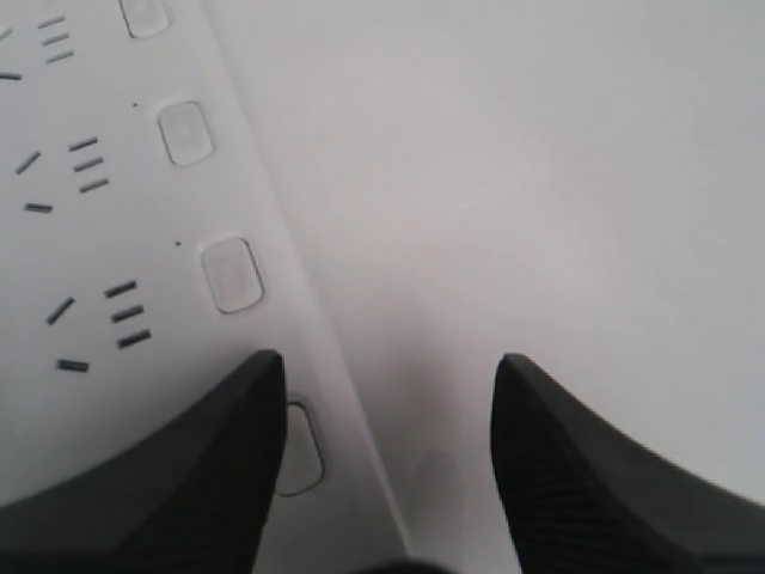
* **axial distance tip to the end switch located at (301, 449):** 0.9 cm
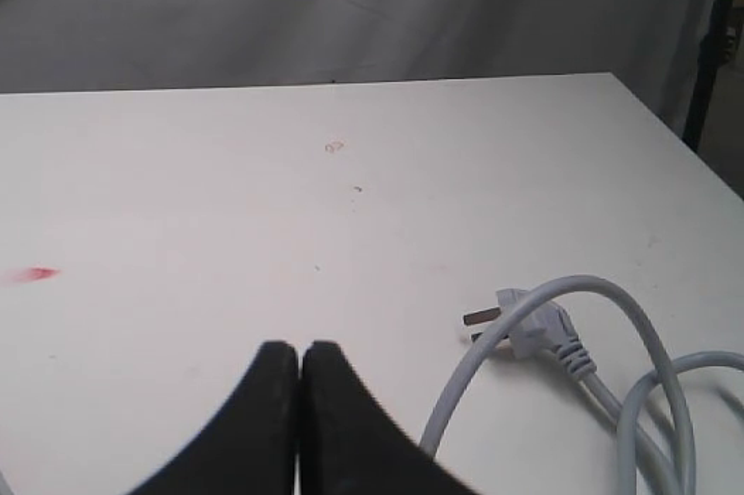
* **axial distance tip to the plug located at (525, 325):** 20.1 cm
